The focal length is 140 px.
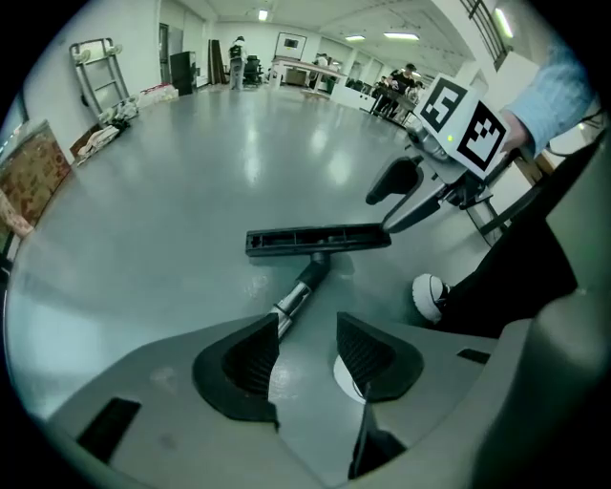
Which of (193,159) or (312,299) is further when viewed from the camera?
(193,159)

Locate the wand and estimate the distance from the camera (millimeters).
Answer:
(293, 302), 223 millimeters

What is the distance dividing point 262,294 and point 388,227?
0.227m

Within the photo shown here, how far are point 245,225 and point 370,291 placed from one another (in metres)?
0.311

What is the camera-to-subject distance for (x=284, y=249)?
247 millimetres

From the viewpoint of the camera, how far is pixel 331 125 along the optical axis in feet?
2.607

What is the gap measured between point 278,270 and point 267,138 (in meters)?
0.578

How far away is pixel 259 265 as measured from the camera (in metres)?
0.266

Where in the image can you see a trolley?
(96, 68)

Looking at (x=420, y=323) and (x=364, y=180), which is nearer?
(x=420, y=323)

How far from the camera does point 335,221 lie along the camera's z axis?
368mm

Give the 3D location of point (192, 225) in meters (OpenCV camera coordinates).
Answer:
(-0.255, -0.044, 0.267)

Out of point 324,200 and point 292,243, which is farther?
point 324,200

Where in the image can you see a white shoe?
(430, 296)

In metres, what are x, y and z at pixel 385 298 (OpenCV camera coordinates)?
(0.176, 0.121, 0.296)

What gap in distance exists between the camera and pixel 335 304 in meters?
0.267

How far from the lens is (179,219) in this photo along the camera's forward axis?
0.265m

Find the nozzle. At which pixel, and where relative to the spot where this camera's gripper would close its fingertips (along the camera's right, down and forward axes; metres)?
[319,238], offset (0.013, -0.067, 0.156)

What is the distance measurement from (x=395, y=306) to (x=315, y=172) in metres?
0.460

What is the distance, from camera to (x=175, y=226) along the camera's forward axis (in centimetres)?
25.4

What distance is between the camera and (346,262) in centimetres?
31.7
